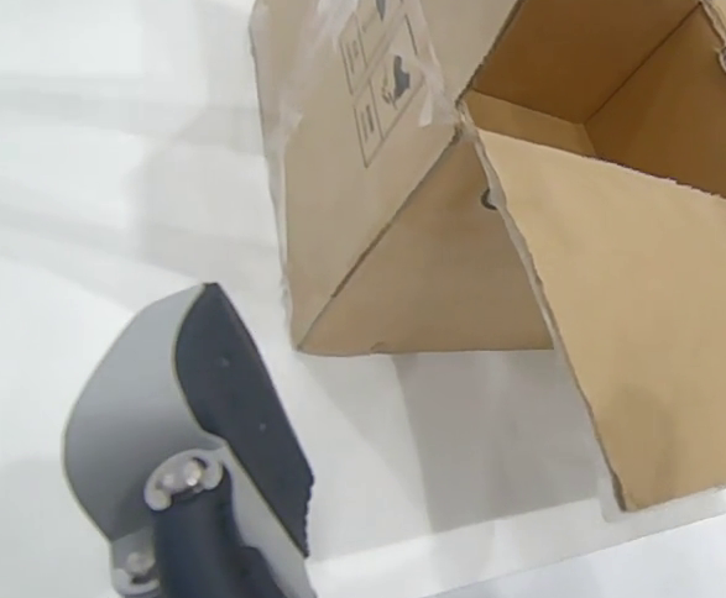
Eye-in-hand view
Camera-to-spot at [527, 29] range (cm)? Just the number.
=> 42.9
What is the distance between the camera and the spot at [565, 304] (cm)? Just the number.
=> 15.1
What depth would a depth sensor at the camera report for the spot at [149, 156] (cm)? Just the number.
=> 33.1
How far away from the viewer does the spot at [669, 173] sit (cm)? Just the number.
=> 43.7
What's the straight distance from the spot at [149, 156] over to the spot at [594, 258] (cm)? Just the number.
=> 24.5
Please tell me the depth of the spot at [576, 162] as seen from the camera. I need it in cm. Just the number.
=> 19.2
